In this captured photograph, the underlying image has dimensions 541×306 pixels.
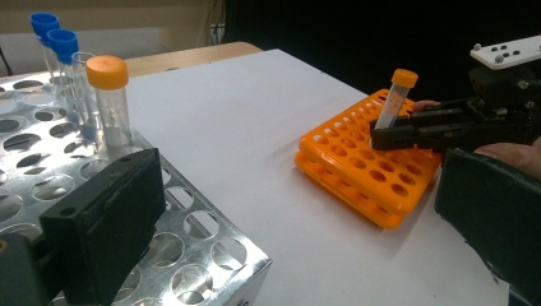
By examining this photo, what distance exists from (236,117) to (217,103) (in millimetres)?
40

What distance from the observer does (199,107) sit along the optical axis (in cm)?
37.8

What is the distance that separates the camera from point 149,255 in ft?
0.442

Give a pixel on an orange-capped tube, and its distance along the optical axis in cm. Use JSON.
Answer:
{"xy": [109, 96], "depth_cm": 15.9}

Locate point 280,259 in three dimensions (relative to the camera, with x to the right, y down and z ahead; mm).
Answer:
(8, 89, 230)

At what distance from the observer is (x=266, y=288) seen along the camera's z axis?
209 millimetres

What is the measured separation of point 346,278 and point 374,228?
2.74 inches

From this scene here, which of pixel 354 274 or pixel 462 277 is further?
pixel 462 277

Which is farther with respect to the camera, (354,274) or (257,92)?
(257,92)

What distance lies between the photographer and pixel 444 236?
0.289 metres

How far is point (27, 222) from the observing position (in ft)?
0.436

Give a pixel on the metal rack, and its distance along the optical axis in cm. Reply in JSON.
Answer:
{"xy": [192, 235], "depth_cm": 14.9}

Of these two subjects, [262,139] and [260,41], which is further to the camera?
[260,41]

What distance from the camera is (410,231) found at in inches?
11.21

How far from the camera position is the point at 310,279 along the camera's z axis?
0.222 metres

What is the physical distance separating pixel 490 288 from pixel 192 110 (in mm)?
375

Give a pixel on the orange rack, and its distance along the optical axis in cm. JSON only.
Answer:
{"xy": [356, 172], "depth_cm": 26.2}

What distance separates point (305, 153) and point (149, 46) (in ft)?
7.199

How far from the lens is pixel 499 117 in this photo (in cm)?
25.0

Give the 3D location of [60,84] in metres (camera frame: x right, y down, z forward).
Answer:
(-0.171, -0.056, 0.224)
